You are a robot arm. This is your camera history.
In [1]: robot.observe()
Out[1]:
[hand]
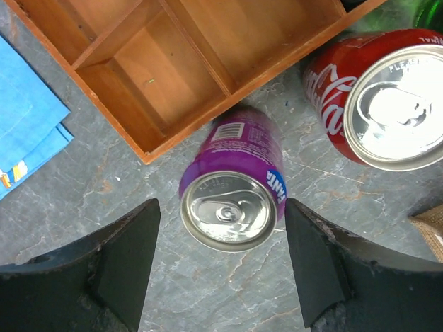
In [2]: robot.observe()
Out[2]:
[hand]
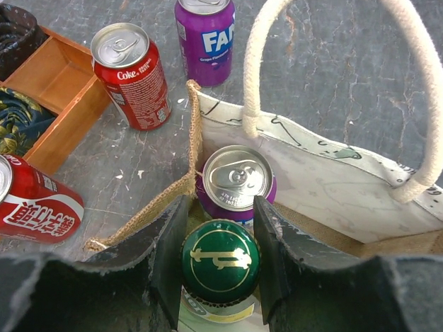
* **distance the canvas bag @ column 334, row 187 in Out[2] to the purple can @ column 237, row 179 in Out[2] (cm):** 8.8
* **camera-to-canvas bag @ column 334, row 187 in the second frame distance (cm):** 23.4
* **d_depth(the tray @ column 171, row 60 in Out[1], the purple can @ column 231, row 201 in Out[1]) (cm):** 7.8
